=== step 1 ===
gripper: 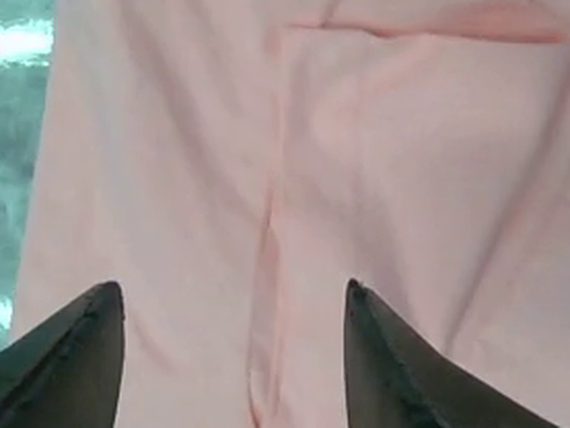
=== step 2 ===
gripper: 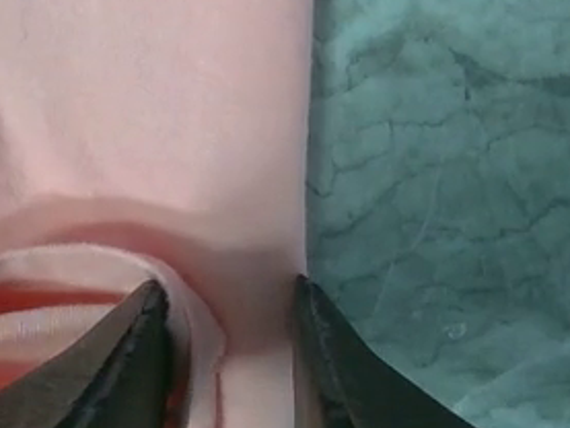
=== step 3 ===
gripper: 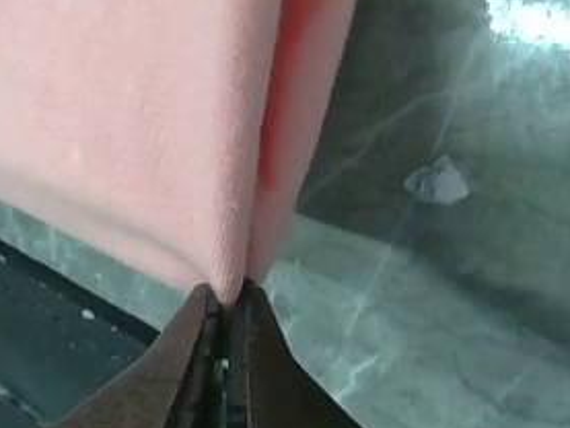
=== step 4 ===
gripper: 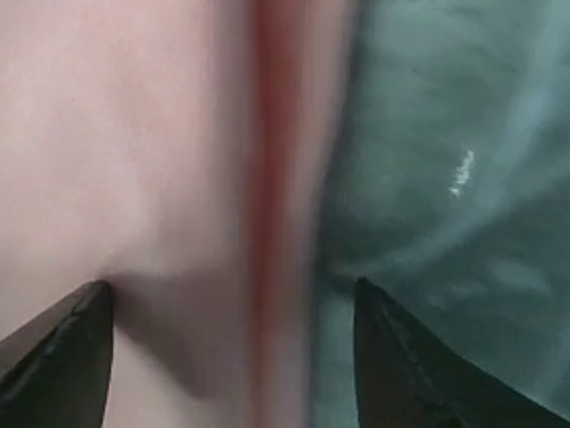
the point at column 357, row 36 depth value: 13.2 cm
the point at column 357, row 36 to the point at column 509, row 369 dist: 6.4 cm
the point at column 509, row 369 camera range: 14.4 cm
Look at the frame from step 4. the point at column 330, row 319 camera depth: 15.8 cm
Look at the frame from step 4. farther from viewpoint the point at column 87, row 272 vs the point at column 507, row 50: the point at column 87, row 272
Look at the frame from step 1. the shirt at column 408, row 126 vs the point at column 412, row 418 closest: the point at column 412, row 418
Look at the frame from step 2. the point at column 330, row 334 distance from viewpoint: 11.6 cm
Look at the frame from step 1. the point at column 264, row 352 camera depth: 30.4 cm
